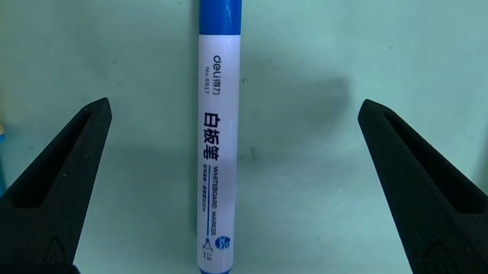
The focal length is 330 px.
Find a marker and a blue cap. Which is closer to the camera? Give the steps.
Marker: pixel (213, 226), depth ≈ 13.7 cm
Blue cap: pixel (224, 11), depth ≈ 11.6 cm
Compare the depths: 11.6 < 13.7
Closer to the camera: blue cap
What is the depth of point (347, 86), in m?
0.138
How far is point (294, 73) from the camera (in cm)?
13.6
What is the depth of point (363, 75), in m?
0.136
